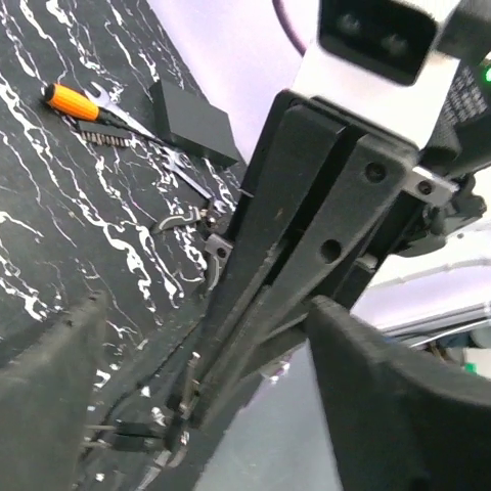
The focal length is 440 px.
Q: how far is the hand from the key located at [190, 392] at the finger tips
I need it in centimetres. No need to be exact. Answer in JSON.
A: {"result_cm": 4}
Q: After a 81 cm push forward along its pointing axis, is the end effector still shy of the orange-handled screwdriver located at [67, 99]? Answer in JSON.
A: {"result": false}
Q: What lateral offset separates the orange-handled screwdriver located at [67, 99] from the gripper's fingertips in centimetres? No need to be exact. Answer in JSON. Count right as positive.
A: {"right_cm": -17}
